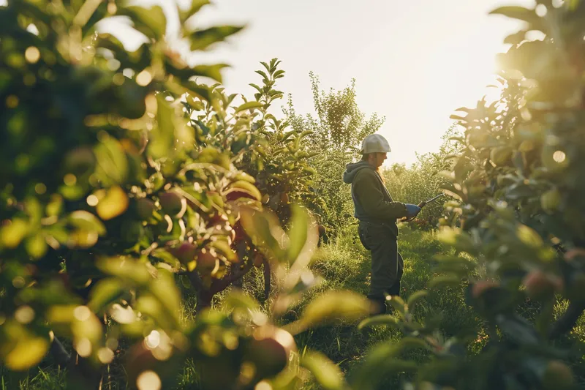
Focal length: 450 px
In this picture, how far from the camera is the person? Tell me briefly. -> Around 4.52 m.
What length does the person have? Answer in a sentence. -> I'd say 1.76 m.
